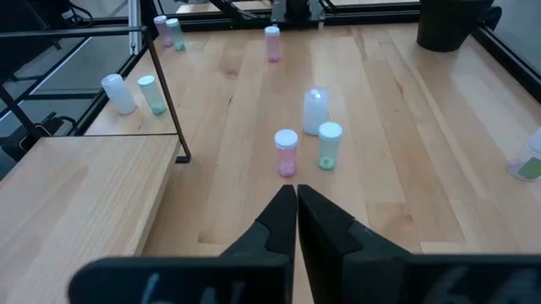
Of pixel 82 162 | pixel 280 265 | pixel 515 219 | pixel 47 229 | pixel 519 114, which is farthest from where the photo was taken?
pixel 519 114

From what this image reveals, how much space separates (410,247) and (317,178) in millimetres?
127

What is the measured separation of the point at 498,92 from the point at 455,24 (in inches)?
5.92

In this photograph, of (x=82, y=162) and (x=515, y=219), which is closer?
(x=515, y=219)

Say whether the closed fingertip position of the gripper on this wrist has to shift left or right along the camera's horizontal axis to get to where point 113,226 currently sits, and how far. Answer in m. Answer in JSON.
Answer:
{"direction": "left", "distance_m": 0.166}

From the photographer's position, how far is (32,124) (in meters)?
0.361

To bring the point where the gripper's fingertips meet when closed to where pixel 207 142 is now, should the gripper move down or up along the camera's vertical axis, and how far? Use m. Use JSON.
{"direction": "up", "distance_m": 0.034}

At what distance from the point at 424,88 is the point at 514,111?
0.128 meters

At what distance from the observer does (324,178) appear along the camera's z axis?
350 mm

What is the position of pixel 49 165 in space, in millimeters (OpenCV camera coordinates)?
(-271, 16, 333)

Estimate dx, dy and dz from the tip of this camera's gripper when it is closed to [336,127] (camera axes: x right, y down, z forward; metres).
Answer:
(0.067, -0.049, 0.213)

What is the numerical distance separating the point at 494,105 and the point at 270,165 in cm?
36.4

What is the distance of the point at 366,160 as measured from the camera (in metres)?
0.365

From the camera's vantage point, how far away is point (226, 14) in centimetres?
67.7

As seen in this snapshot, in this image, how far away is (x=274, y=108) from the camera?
1.490 ft

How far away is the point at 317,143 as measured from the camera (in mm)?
392

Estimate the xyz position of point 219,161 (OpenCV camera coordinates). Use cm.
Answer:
(-7.1, 1.2, 38.1)

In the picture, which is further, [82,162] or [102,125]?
[102,125]

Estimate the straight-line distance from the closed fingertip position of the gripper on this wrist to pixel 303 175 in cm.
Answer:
25.0

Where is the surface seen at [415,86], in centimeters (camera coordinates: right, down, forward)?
(25.0, -11.4, 47.0)

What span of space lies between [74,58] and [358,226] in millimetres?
772

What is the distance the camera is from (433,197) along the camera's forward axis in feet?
1.054

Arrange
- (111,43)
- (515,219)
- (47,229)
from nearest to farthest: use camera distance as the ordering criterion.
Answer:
(47,229) → (515,219) → (111,43)

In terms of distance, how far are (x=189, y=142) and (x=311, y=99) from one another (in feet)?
0.622

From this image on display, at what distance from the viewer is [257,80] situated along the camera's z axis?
513 millimetres

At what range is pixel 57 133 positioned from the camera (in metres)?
0.430

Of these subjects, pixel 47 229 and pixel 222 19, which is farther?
pixel 222 19
